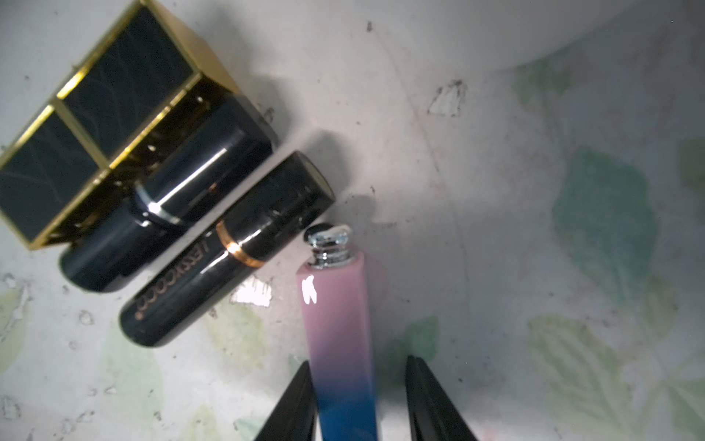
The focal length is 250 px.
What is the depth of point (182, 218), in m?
0.075
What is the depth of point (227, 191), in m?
0.077
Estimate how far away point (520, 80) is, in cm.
7.9
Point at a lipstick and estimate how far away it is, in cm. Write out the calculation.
Location: (290, 198)
Endpoints: (204, 232), (244, 278)
Apparent span = √((244 - 204)² + (278 - 232)²) = 61 px
True span ≈ 1.8 cm
Depth = focal length × true span / apparent span = 250 × 1.8 / 61 = 7.4 cm
